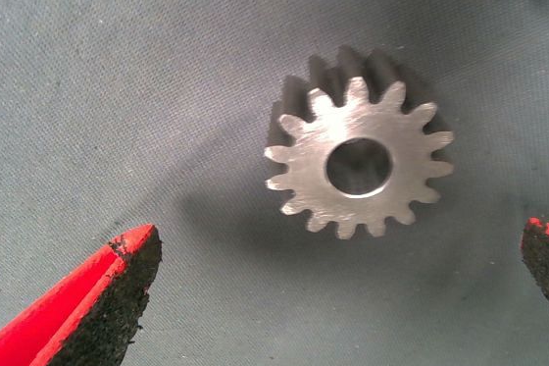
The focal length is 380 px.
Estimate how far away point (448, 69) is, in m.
0.10
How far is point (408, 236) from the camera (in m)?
0.12
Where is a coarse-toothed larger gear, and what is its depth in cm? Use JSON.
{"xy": [353, 130], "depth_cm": 7.9}
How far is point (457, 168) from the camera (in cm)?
11.2
